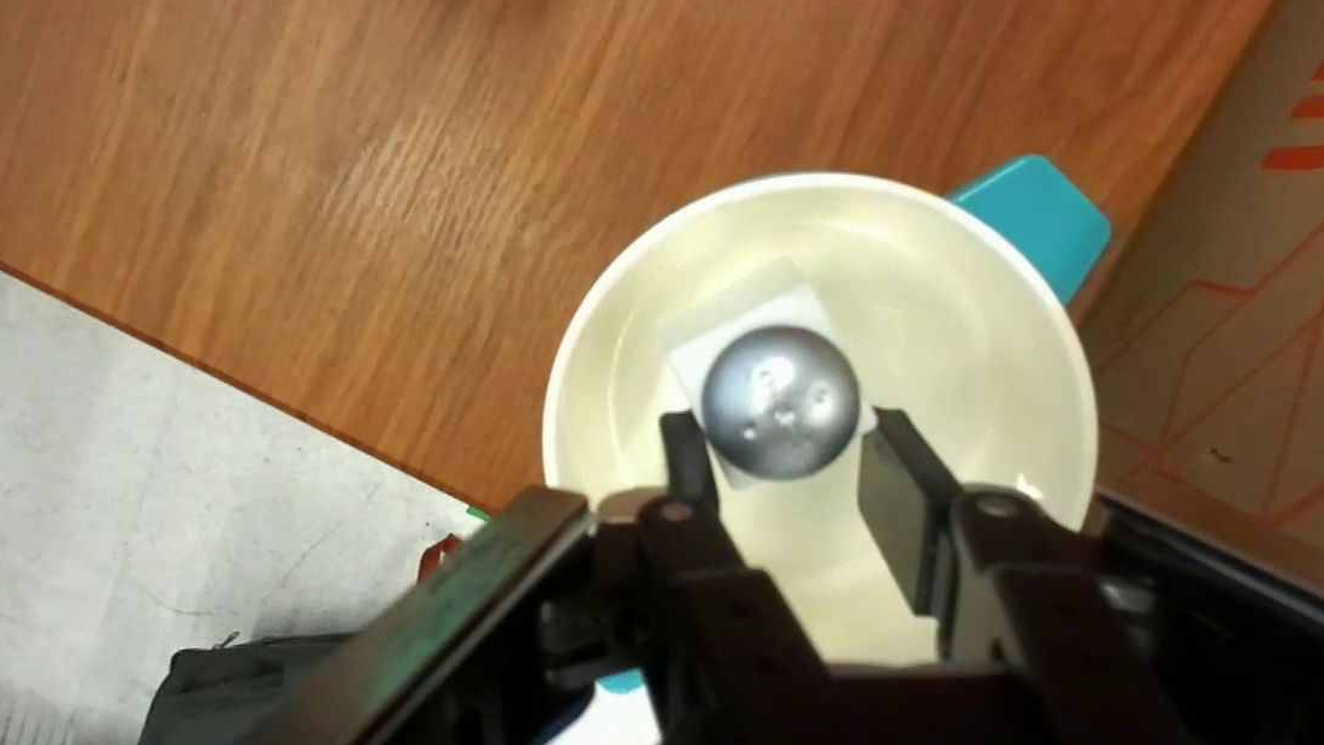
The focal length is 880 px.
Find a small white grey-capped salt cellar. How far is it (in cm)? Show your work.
Position in the image: (784, 402)
Opposite edges: (740, 337), (819, 470)
Apparent size = √((819 - 740)² + (470 - 337)²) = 155 px
Actual size ≈ 2.8 cm
Distance = focal length · actual size / apparent size = 880 · 2.8 / 155 = 15.9 cm
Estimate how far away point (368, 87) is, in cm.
25.6
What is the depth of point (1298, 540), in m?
0.20
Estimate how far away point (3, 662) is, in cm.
112.3
